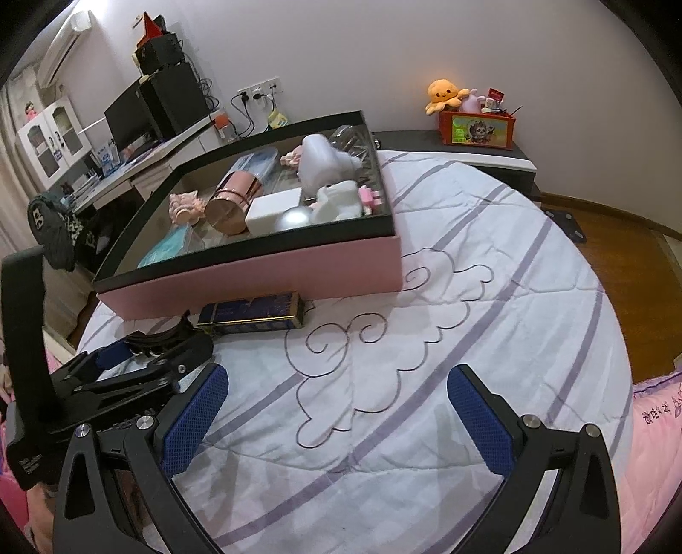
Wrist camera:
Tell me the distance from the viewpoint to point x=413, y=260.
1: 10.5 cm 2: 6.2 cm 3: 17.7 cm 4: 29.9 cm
3
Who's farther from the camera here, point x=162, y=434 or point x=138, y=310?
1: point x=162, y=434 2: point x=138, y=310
2
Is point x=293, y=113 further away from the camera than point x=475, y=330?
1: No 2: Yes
2
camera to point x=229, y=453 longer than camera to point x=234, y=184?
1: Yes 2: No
2
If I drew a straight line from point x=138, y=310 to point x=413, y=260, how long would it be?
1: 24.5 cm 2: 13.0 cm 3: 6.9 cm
1
